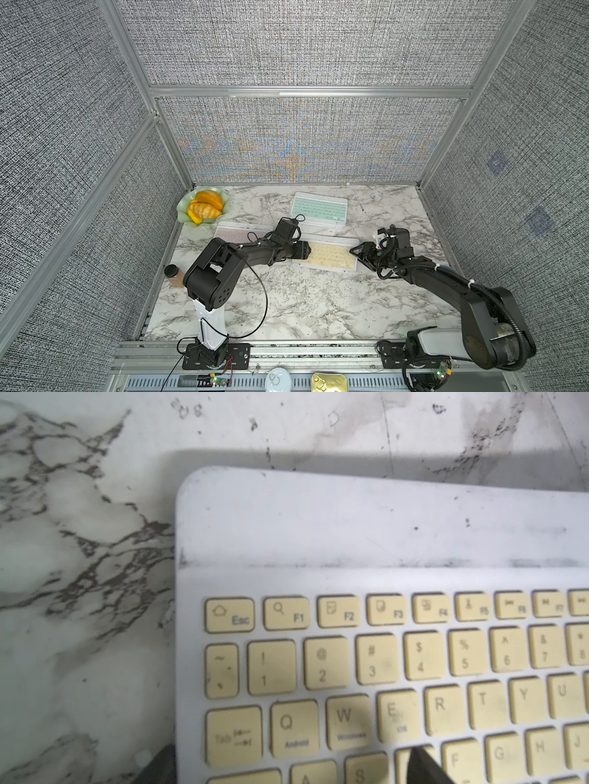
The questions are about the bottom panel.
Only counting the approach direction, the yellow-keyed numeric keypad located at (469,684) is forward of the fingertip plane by 1.3 centimeters.
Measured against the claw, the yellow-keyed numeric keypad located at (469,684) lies right.
